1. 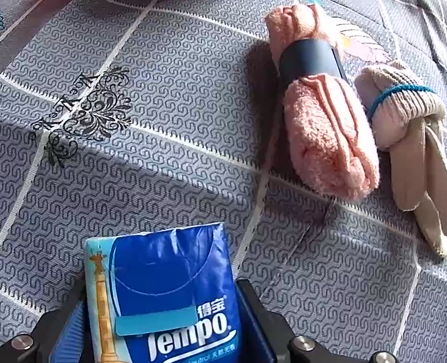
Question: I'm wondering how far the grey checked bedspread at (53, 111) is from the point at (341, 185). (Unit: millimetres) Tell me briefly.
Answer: approx 145 millimeters

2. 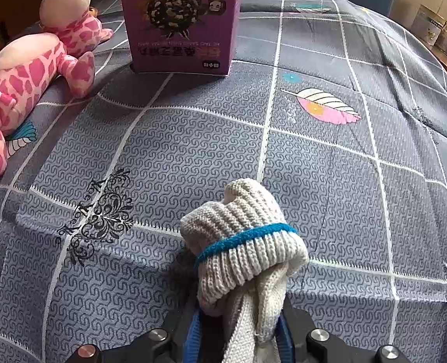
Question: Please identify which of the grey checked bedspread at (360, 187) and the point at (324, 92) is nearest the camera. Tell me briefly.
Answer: Closer: the grey checked bedspread at (360, 187)

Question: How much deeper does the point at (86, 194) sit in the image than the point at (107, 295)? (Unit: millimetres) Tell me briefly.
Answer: 37 millimeters farther.

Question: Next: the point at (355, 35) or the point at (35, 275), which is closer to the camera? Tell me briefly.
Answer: The point at (35, 275), I think.

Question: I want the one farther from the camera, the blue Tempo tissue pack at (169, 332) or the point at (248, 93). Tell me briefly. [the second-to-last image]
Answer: The point at (248, 93) is deeper.

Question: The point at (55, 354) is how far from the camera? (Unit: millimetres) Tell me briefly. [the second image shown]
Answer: I'd say 83 millimeters.

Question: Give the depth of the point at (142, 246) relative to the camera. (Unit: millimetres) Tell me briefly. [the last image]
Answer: Close to 128 millimeters.

